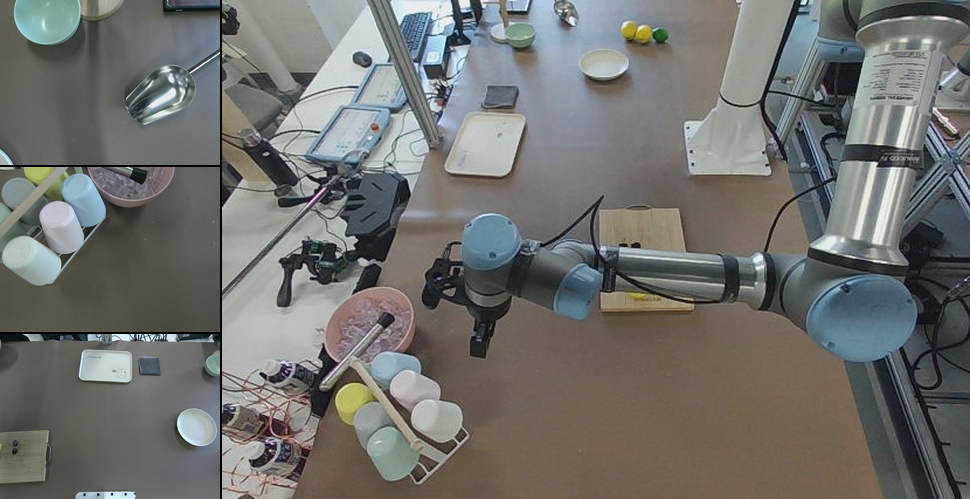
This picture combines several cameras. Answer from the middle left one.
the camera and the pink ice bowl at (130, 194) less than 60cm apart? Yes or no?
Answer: Yes
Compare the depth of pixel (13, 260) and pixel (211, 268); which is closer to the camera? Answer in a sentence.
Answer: The nearer to the camera, of pixel (13, 260) and pixel (211, 268), is pixel (13, 260).
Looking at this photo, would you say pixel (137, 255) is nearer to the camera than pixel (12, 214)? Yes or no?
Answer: No
